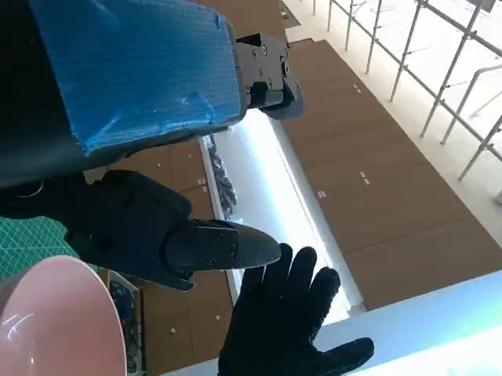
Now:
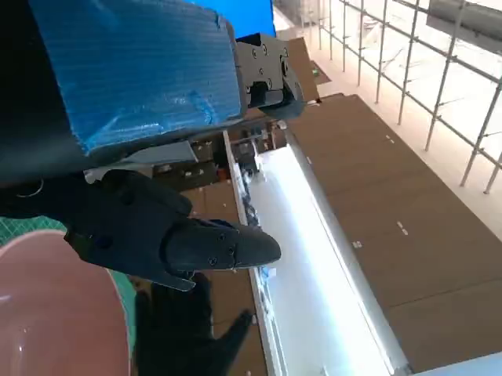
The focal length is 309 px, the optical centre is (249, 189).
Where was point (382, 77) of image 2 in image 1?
[352, 22]
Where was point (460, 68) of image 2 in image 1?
[430, 14]
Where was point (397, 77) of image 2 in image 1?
[367, 23]
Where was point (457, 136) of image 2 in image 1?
[421, 87]
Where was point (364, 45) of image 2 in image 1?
out of view
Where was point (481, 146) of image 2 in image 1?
[442, 98]
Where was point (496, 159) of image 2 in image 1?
[455, 110]
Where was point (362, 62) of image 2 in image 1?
[333, 4]
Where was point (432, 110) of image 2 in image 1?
[400, 60]
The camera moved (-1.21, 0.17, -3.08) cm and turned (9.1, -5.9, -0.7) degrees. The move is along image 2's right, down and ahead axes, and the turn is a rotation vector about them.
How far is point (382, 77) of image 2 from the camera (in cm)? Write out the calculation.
Same point in image 1: (352, 22)
Lens distortion: small
Without the rotation = (352, 22) rotated by (-9.1, 5.9, 0.7) degrees = (382, 77)
Disparity in x = 382 - 382 = 0 px, too small to triangulate
Estimated depth: about 358.8 cm
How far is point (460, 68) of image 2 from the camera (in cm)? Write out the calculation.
Same point in image 1: (430, 14)
Lens distortion: small
Without the rotation = (430, 14) rotated by (-9.1, 5.9, 0.7) degrees = (462, 67)
Disparity in x = 462 - 460 = 2 px, too small to triangulate
Estimated depth: about 272.6 cm
